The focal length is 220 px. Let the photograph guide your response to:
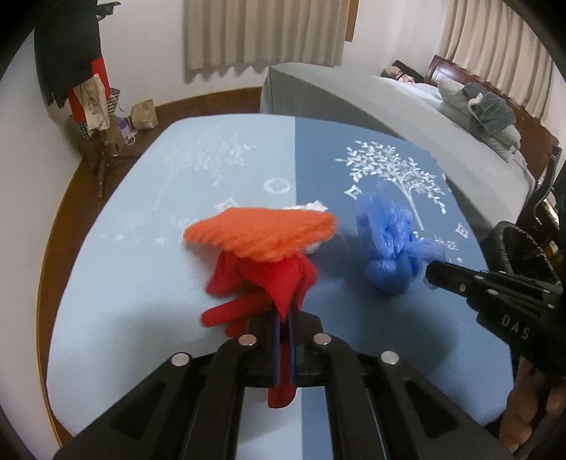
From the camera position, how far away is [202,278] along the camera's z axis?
0.189m

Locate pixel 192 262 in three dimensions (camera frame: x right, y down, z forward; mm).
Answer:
(-88, 21, 197)

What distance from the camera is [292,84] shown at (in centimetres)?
109.3

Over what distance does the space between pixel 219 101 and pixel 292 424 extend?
2.210 metres

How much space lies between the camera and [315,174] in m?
0.291

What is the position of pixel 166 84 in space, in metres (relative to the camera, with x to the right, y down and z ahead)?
(-1.021, -1.376, 1.324)

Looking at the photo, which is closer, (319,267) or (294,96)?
(319,267)

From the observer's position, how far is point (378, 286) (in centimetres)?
18.4

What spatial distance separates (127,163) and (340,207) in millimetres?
1537

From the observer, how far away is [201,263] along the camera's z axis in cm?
19.8

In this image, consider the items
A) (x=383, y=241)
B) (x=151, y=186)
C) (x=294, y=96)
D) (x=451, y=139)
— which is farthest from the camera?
(x=294, y=96)

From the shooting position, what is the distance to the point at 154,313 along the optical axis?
16.3 cm

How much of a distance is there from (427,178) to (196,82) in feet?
6.608

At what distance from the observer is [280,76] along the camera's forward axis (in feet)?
3.845

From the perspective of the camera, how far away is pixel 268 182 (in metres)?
0.273

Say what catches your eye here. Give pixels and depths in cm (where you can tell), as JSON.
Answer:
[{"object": "blue tablecloth", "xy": [149, 248], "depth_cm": 20.2}, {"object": "red glove", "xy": [264, 280]}, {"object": "white scrap", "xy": [313, 206]}, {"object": "grey bed", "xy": [389, 106], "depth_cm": 76.5}]

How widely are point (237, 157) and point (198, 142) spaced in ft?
0.315

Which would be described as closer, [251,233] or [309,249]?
[251,233]
